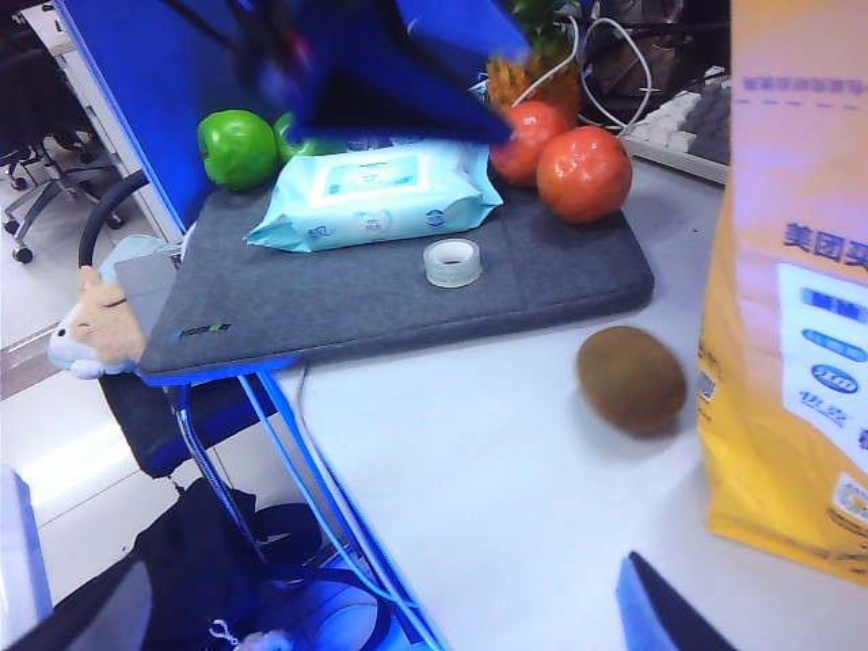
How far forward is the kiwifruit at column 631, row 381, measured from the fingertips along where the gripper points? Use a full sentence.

Measured along the approach axis, the fingertips are short of the kiwifruit at column 631, row 381 by 239 mm.

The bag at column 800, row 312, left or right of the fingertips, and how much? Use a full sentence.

Centering the tool tip on the bag at column 800, row 312 calls for a sideways translation of 123 mm right.

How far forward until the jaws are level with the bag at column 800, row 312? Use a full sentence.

Along the gripper's pointing direction, the bag at column 800, row 312 lies ahead of the fingertips by 114 mm.

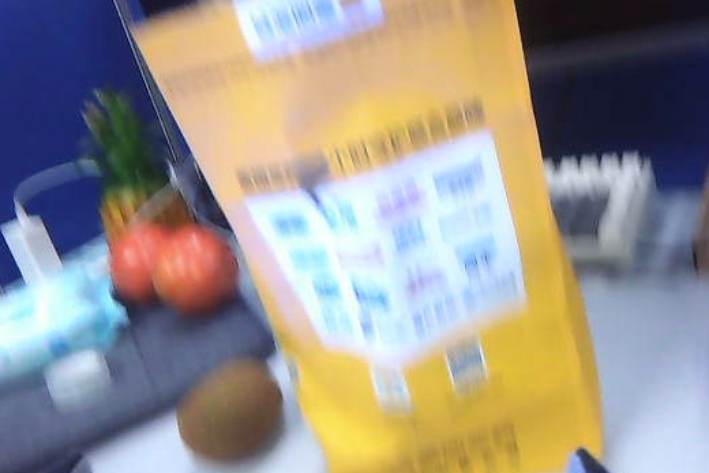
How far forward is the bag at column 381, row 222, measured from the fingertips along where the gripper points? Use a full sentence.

Measured along the approach axis, the fingertips are short of the bag at column 381, row 222 by 164 mm.

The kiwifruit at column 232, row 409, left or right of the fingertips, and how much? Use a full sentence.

Centering the tool tip on the kiwifruit at column 232, row 409 calls for a sideways translation of 98 mm left.

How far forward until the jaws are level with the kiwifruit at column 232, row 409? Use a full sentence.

Along the gripper's pointing direction, the kiwifruit at column 232, row 409 lies ahead of the fingertips by 218 mm.

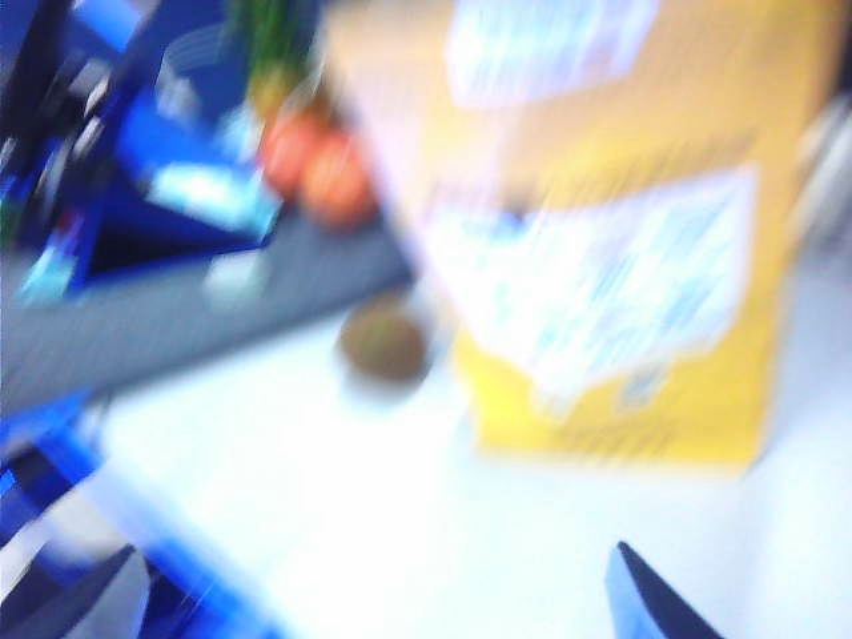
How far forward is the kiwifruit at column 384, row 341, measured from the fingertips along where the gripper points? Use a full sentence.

Measured along the approach axis, the fingertips are short of the kiwifruit at column 384, row 341 by 281 mm.

